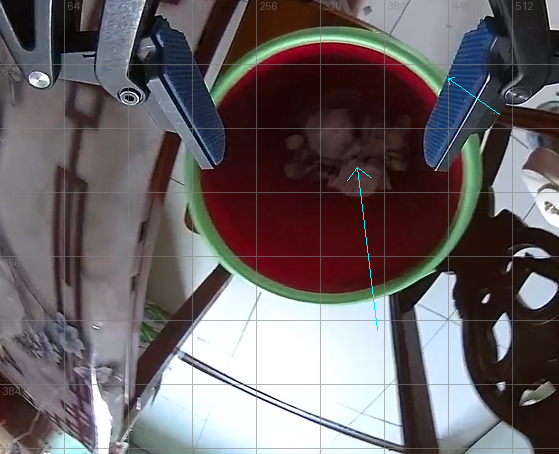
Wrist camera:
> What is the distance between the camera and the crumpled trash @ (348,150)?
17.0 in
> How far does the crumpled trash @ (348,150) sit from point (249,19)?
10.0 in
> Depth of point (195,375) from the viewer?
57.4 in
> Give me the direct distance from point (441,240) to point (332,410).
51.0 in
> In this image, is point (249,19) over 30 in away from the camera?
no
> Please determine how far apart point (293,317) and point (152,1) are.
46.2 in
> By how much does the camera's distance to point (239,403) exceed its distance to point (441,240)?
46.6 in
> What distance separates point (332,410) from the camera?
51.8 in
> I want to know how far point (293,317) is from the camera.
46.2 in
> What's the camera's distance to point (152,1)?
2.2 in
